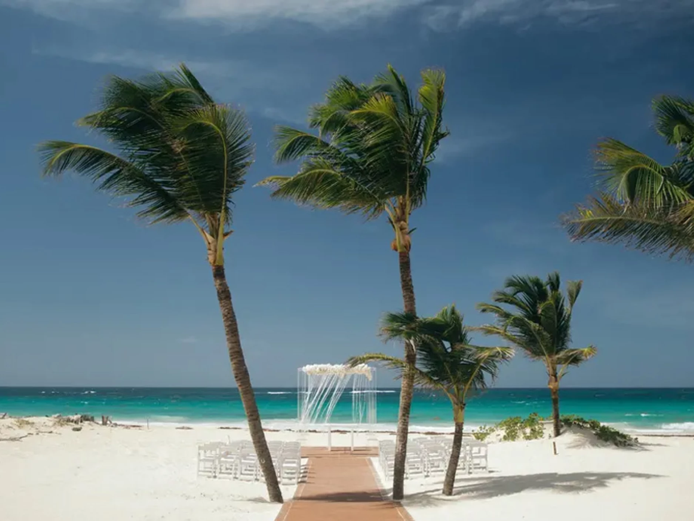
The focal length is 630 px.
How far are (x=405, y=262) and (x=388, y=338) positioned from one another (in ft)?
4.95

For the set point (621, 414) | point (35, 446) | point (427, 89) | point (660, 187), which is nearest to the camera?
point (660, 187)

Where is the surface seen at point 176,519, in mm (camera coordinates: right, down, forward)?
(-2511, 3802, 9261)

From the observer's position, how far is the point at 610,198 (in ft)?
34.2

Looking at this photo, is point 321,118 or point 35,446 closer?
point 321,118

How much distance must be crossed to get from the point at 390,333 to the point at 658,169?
5.06 meters

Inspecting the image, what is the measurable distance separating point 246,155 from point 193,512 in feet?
19.7

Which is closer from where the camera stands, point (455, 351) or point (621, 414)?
point (455, 351)

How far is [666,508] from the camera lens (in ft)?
30.9

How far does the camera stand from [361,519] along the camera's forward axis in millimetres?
9399

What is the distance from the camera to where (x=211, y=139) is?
10.8m

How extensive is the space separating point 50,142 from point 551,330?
47.8 ft

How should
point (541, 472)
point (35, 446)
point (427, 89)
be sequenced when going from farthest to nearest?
point (35, 446) → point (541, 472) → point (427, 89)

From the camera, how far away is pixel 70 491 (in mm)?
11372

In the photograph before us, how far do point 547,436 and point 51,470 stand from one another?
1423 centimetres

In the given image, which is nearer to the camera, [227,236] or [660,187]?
[660,187]

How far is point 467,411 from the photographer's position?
65.8 metres

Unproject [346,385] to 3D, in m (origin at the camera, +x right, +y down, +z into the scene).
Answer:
(-0.01, 4.04, 20.47)

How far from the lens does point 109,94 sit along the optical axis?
35.0 feet

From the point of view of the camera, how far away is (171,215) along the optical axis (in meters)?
11.5

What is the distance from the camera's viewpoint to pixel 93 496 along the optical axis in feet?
36.2

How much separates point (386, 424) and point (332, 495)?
30.2 metres

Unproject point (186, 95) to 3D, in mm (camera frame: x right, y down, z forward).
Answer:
(-2817, -2901, 11066)
